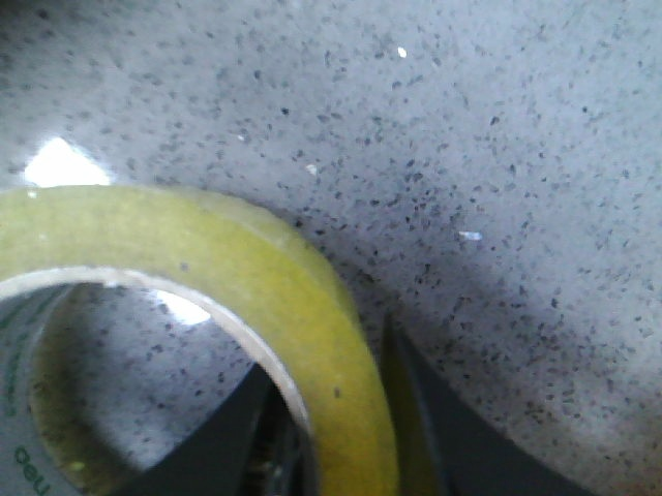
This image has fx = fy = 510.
Would you say pixel x=84, y=308 sits under 10 inches away from the camera? Write 1 for yes and 0 for no.

1

I want to know how far pixel x=47, y=372 is from pixel x=84, y=308.

0.8 inches

Where along the depth axis is pixel x=330, y=401, counting from the camera?

3.5 inches

Pixel x=349, y=448 or pixel x=49, y=154: which one is nearer the camera?

pixel x=349, y=448

Pixel x=47, y=372 closer than 9 inches to the lens? Write 1 for yes and 0 for no.

1

Judge whether pixel x=460, y=307 lies more than 4 inches away from the camera. Write 1 for yes and 0 for no.

1

Please tell me the depth of pixel x=126, y=461 as seen from the camera.

6.0 inches

